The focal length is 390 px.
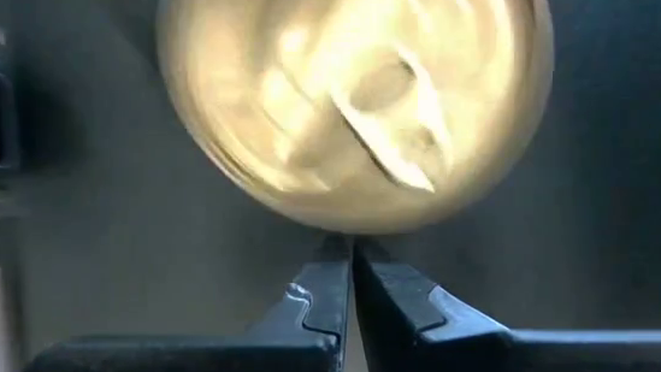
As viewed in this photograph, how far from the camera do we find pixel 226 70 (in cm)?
9.4

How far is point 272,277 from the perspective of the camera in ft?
0.566

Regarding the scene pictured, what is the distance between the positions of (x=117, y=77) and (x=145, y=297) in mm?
102

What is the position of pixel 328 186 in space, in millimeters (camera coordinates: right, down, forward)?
(-1, 0, 90)

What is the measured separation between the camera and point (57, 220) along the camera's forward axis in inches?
6.95

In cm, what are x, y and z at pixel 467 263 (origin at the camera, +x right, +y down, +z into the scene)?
(5.9, 3.3, 17.0)

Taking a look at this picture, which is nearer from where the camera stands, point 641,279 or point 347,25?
point 347,25

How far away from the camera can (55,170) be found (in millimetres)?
178

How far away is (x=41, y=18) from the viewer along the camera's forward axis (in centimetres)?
18.1

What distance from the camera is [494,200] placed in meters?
0.170

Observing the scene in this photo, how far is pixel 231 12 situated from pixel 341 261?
0.064 m

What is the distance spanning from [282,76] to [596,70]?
0.495 ft

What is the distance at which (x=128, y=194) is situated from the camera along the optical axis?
0.176m

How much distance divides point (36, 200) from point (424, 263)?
17.9cm

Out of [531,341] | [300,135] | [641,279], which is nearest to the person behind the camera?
[531,341]

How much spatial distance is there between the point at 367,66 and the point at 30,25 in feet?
0.599

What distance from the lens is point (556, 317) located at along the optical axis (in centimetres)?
16.8

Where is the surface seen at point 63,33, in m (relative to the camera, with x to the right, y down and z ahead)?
(-0.126, -0.072, 0.180)

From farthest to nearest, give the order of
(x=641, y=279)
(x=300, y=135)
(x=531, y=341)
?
1. (x=641, y=279)
2. (x=300, y=135)
3. (x=531, y=341)

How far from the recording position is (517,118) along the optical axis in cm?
9.6

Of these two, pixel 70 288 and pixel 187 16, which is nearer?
pixel 187 16

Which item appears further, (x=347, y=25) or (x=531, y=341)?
(x=347, y=25)

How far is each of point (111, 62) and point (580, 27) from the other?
0.211 metres
